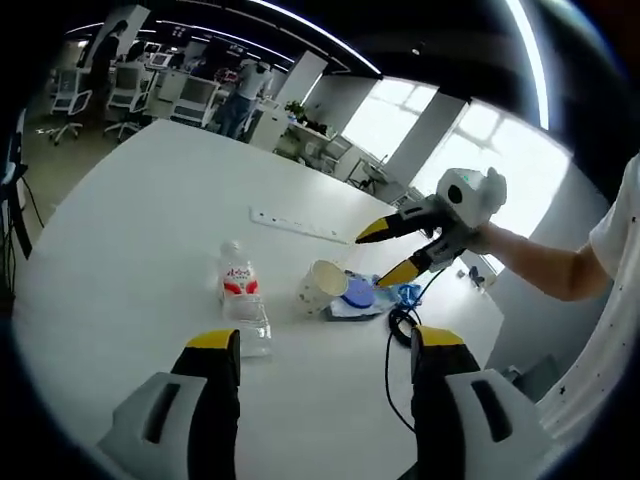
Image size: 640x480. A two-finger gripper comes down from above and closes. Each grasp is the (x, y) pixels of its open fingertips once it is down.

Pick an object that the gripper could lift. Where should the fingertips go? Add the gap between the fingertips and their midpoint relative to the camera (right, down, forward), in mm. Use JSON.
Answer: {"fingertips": [[299, 271], [340, 305]], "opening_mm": 88, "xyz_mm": [-9, 82, 334]}

